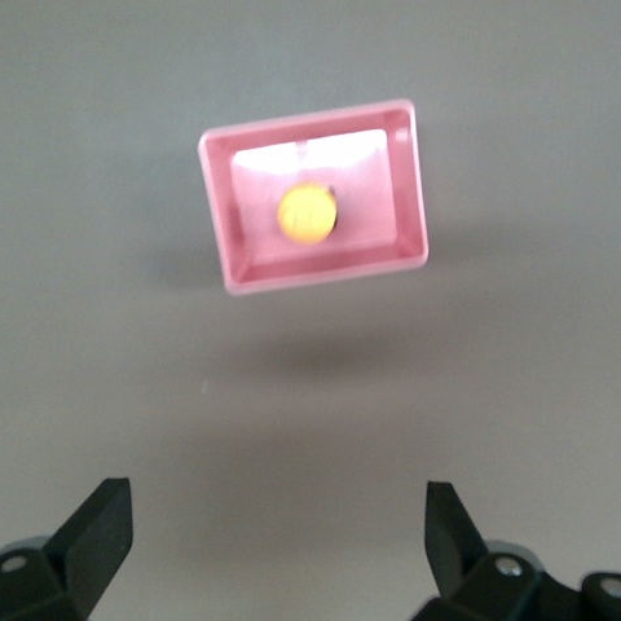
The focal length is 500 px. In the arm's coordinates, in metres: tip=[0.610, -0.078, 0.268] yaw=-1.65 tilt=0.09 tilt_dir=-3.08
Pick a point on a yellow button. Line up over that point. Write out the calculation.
Yellow button: pixel (305, 214)
Going straight down, the gripper lands at: (296, 318)
Error right in the image: about 0.010 m
Error up in the image: about 0.088 m
Image right, in the arm's axes = (cos(yaw), sin(yaw)) = (cos(-1.65), sin(-1.65)) = (-0.079, -0.997)
Image up, in the arm's axes = (-sin(yaw), cos(yaw)) = (0.997, -0.079)
Move = error right * image right + error up * image up = 0.010 * (-0.079, -0.997) + 0.088 * (0.997, -0.079) = (0.087, -0.017) m
Target = tip + move = (0.610, -0.078) + (0.087, -0.017) = (0.697, -0.095) m
Distance to move = sqrt(0.087^2 + (-0.017)^2) = 0.089 m
Lined up before moving (within 0.02 m)? 0.089 >= 0.02, so no
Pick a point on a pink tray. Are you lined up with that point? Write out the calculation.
Pink tray: pixel (357, 152)
Going straight down, the gripper lands at: (296, 318)
Error right in the image: about 0.052 m
Error up in the image: about 0.134 m
Image right, in the arm's axes = (cos(yaw), sin(yaw)) = (cos(-1.65), sin(-1.65)) = (-0.079, -0.997)
Image up, in the arm's axes = (-sin(yaw), cos(yaw)) = (0.997, -0.079)
Move = error right * image right + error up * image up = 0.052 * (-0.079, -0.997) + 0.134 * (0.997, -0.079) = (0.129, -0.062) m
Target = tip + move = (0.610, -0.078) + (0.129, -0.062) = (0.739, -0.140) m
Distance to move = sqrt(0.129^2 + (-0.062)^2) = 0.143 m
Lined up (within 0.02 m)? 0.143 >= 0.02, so no
